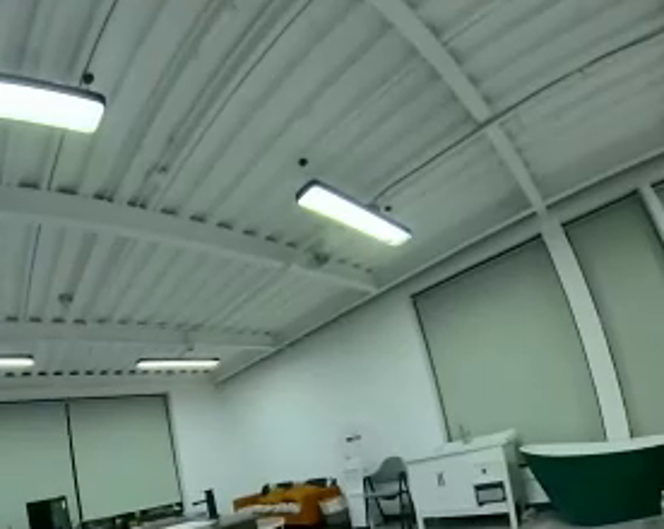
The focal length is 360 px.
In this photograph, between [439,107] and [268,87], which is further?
[439,107]

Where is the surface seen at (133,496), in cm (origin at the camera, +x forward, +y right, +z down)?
(394.9, -284.8, 318.3)

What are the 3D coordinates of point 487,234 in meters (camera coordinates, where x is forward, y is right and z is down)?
(4.035, 1.654, -0.377)

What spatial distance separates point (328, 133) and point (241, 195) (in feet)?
2.500

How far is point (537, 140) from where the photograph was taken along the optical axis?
118.23 inches

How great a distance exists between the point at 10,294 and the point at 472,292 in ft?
15.154

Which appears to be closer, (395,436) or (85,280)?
(85,280)

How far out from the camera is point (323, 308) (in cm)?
486.0

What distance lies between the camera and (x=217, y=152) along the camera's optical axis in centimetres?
235.2

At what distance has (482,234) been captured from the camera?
149.71 inches

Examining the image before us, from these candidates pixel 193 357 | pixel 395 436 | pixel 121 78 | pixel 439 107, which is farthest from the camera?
pixel 193 357

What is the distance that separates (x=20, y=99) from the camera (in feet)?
4.042

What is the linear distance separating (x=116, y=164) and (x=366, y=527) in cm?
431.4

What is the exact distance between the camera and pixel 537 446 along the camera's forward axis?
2.918 m

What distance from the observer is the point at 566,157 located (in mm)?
3262

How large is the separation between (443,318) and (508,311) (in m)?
0.720

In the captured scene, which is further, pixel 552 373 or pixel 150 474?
pixel 150 474

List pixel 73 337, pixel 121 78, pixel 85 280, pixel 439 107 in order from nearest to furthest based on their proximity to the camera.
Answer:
pixel 121 78 < pixel 439 107 < pixel 85 280 < pixel 73 337

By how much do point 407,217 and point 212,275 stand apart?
1.953 m

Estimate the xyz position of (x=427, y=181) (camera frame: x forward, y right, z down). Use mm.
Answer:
(3234, 791, -710)

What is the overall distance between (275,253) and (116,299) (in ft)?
5.494

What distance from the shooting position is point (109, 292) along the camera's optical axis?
3.161 m

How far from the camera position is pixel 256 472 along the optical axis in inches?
193.60
